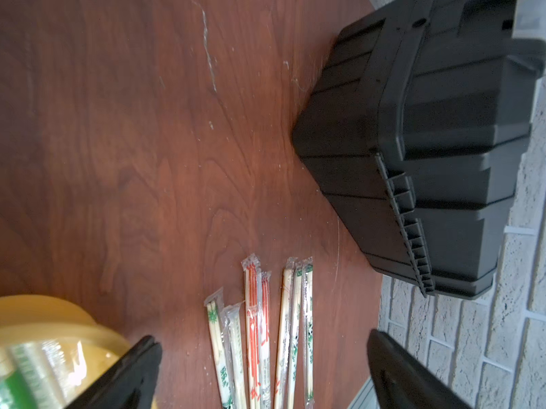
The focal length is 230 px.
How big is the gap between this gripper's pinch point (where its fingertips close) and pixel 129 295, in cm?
11.1

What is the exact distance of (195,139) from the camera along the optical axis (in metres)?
0.178

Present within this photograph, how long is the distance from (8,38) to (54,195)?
0.234ft

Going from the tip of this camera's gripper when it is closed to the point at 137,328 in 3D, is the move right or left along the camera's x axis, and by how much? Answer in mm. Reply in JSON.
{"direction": "left", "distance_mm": 93}

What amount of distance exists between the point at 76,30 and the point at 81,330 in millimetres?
144

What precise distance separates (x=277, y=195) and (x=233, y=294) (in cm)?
10.5

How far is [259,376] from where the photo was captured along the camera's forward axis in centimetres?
24.8

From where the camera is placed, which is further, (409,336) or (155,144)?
(409,336)

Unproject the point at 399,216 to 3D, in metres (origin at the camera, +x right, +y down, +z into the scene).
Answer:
(0.131, 0.012, 0.242)

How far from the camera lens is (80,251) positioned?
0.131 metres

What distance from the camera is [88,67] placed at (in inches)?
5.04

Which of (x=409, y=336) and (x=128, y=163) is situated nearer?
(x=128, y=163)

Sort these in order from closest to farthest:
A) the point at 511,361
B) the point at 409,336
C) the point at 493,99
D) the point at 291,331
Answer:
the point at 493,99
the point at 291,331
the point at 511,361
the point at 409,336

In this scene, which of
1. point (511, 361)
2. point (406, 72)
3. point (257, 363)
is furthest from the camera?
point (511, 361)

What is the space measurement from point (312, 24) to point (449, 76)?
175 mm

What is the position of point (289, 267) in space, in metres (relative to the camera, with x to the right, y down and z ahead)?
(0.019, 0.071, 0.275)

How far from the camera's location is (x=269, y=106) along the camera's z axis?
0.232m

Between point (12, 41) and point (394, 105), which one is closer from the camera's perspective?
point (12, 41)

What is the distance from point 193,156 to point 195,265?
8.2 cm

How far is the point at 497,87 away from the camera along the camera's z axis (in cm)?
14.2

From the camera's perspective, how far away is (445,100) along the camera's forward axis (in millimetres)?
157

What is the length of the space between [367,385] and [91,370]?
62.8 cm

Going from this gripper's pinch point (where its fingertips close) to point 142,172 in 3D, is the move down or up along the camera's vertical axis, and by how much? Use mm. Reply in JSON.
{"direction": "up", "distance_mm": 72}

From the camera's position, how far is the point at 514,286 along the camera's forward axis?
1.446 feet

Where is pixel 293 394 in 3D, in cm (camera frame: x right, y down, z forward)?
(2.8, 24.1, 30.7)

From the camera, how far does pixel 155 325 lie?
0.167m

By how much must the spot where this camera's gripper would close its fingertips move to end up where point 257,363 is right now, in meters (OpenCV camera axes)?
(-0.015, 0.108, 0.148)
